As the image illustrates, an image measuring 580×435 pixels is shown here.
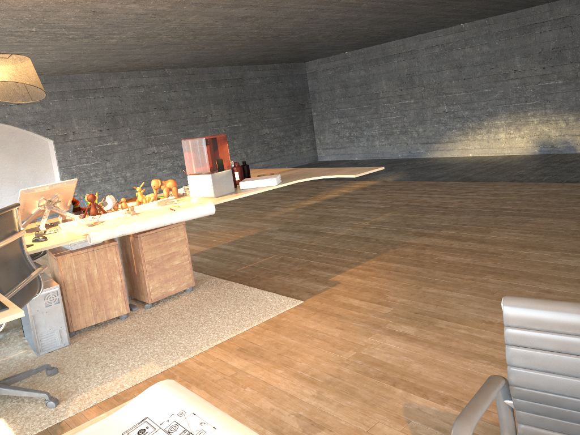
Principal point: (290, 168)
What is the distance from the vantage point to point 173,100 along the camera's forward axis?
10.5 metres

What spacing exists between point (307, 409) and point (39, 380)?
1.60 m

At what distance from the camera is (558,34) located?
8489mm

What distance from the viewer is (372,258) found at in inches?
163

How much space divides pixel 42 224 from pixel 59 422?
4.64 feet

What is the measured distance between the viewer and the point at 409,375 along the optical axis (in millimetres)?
2337

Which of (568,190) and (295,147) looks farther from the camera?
(295,147)

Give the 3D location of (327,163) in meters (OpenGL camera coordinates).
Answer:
(0.93, 0.14, -12.39)

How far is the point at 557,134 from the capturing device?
878cm

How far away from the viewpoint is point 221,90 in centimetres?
1125

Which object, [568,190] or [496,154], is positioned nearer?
[568,190]

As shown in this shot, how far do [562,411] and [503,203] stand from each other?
15.7 ft

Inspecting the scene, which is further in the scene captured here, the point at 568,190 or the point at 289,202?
the point at 289,202

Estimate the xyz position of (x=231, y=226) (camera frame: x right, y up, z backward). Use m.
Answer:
(-0.73, -0.71, -6.19)

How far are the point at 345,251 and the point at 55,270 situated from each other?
7.68 ft

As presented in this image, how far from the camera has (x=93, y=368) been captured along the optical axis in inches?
112

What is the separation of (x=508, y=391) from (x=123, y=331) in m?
2.83

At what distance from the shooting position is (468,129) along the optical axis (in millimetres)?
10003

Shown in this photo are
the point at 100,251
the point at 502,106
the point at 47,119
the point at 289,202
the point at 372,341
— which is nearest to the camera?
the point at 372,341

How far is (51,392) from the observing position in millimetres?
2638

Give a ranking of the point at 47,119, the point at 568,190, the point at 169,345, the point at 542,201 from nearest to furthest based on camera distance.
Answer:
the point at 169,345
the point at 542,201
the point at 568,190
the point at 47,119

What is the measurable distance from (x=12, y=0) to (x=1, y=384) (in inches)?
121

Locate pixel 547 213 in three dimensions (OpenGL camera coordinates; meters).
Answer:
(2.47, -0.42, -4.78)
